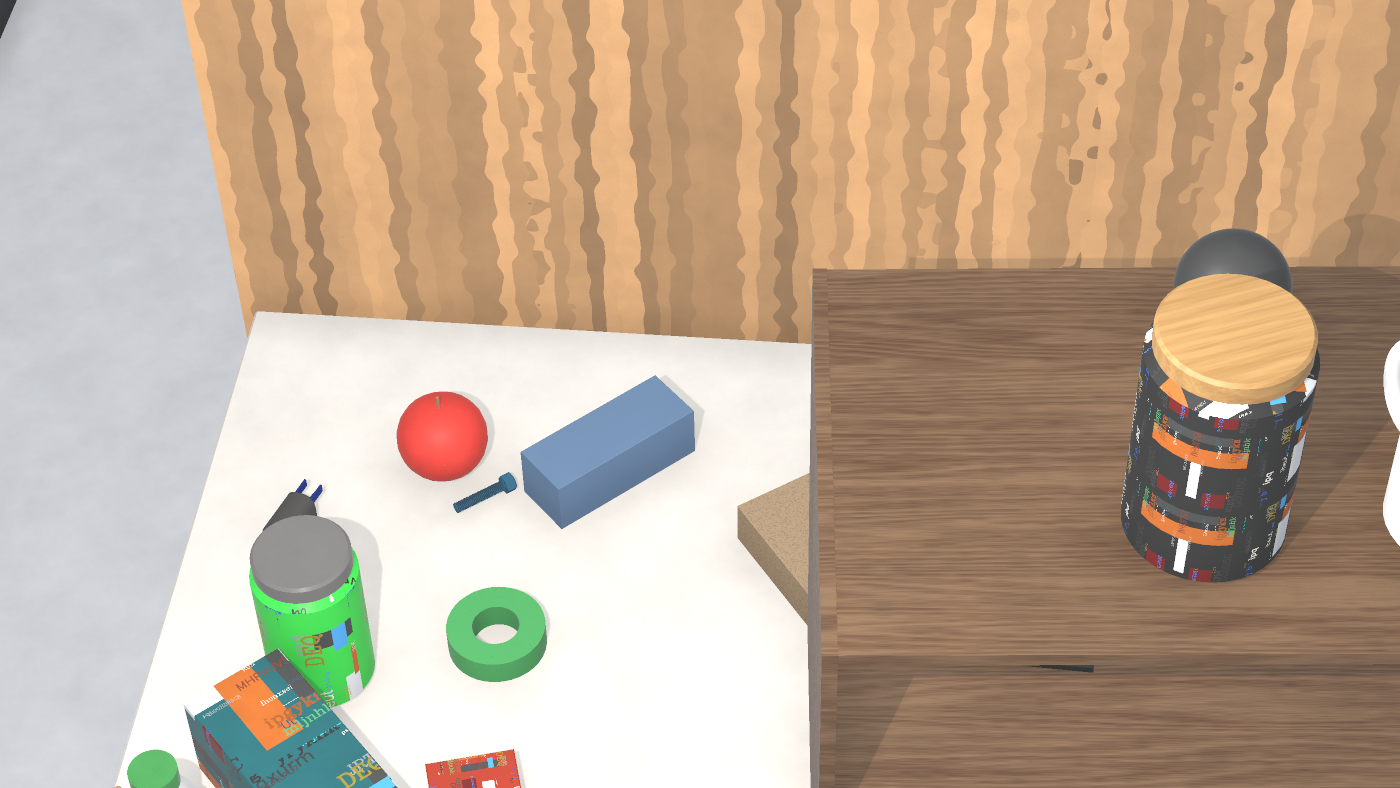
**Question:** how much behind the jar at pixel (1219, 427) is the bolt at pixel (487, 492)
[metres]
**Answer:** 0.59 m

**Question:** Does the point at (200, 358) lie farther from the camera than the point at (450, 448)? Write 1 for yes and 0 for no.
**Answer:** 1

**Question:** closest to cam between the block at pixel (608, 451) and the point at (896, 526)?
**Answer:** the point at (896, 526)

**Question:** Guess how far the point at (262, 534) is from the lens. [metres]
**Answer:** 1.80 m

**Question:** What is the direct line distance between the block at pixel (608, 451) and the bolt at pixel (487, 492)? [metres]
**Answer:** 0.09 m

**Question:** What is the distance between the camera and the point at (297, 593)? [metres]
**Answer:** 1.77 m

